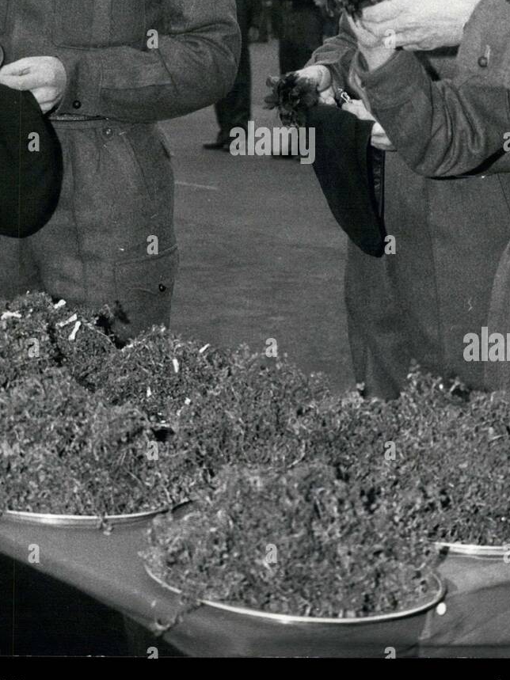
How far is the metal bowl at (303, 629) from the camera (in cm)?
173.7
